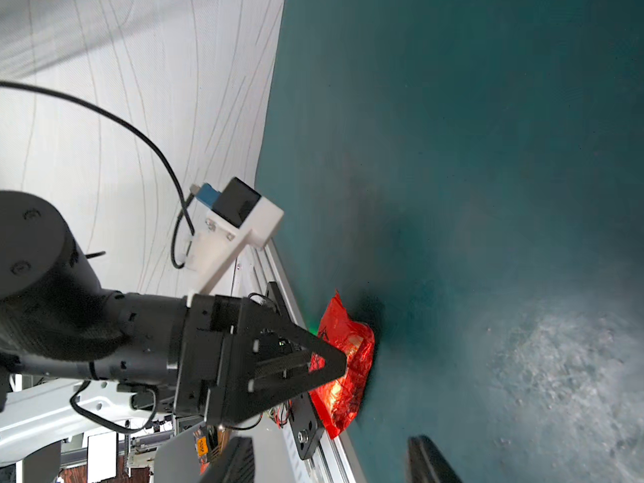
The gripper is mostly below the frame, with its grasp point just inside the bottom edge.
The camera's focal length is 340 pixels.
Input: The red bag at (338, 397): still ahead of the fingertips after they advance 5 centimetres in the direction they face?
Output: Yes
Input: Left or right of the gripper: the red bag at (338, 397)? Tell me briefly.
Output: The red bag at (338, 397) lies to the gripper's right.
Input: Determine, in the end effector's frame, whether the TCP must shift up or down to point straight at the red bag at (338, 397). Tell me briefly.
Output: Move the gripper down.
